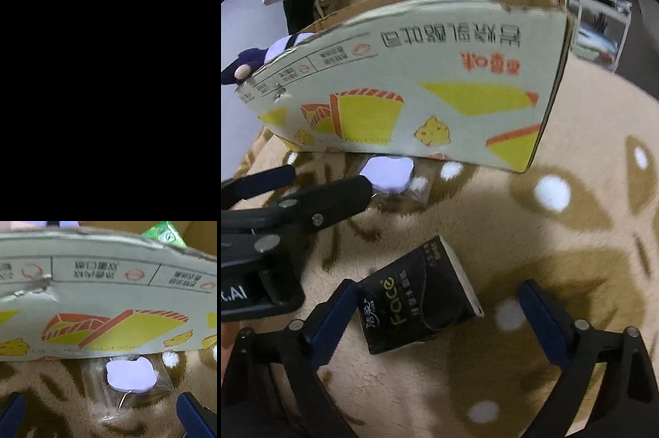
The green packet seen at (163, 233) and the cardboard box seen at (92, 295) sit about 9 cm from each other.
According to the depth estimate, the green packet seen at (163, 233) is 12 cm from the camera.
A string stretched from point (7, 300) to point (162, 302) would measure 7 cm.
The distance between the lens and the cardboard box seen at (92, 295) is 8 cm.
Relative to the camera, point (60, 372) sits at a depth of 14 cm.
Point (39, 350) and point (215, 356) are 18 cm apart.
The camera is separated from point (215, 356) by 19 cm.
